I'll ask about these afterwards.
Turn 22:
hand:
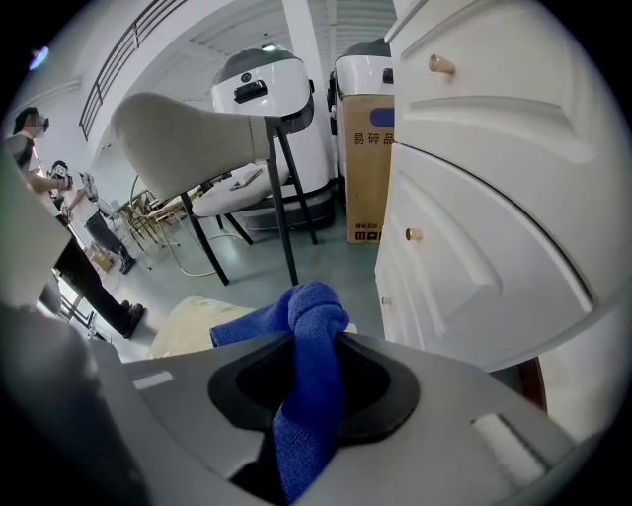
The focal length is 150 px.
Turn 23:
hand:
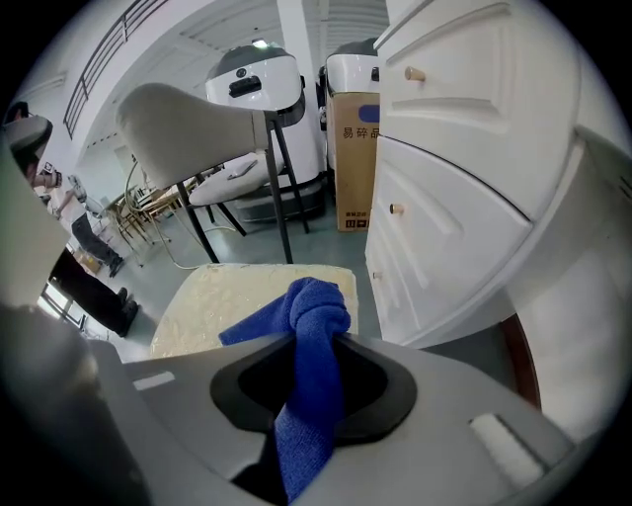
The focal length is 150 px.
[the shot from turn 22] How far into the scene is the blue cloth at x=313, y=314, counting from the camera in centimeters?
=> Roughly 9.6 cm
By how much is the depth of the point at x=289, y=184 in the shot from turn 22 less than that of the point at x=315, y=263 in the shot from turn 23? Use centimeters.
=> 21.3 cm
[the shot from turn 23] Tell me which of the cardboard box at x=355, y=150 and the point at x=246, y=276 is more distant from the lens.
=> The cardboard box at x=355, y=150
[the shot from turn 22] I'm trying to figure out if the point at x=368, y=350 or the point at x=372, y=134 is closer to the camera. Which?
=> The point at x=368, y=350
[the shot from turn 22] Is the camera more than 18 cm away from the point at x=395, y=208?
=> Yes
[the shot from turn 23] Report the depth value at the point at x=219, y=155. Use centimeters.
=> Roughly 28.5 cm
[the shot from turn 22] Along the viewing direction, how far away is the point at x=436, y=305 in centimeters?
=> Roughly 16.5 cm
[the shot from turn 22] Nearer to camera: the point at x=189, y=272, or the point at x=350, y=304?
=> The point at x=350, y=304
